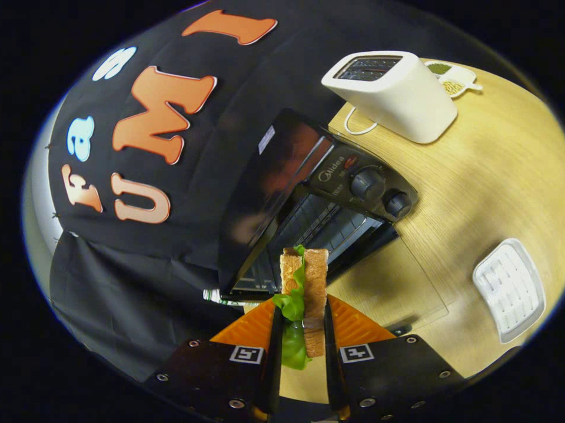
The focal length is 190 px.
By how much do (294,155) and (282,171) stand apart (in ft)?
0.079

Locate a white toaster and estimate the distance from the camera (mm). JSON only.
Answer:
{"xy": [398, 94], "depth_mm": 151}

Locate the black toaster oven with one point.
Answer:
[323, 205]

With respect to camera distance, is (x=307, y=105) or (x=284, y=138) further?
(x=307, y=105)

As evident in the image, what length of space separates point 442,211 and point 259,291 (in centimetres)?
33.1

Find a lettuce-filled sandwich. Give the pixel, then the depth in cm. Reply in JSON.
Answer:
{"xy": [303, 294], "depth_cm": 12.1}

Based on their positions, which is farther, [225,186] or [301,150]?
[225,186]

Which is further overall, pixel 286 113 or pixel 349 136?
pixel 349 136

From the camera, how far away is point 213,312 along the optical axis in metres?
0.838

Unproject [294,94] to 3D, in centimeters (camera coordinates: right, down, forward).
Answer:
(2.6, -39.7, 46.9)

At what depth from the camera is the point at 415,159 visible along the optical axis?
256 millimetres

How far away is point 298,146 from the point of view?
0.186 m

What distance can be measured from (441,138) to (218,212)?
78.9cm

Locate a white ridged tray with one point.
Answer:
(509,288)

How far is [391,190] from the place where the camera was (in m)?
0.184

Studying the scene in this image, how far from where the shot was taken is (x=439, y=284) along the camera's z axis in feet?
0.575

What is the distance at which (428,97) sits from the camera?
0.146 metres

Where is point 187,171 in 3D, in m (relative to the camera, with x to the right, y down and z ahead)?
(-0.334, -0.163, 0.604)

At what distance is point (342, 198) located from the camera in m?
0.179

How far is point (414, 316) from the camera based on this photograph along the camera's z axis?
0.609 feet

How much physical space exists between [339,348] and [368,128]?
43.5cm
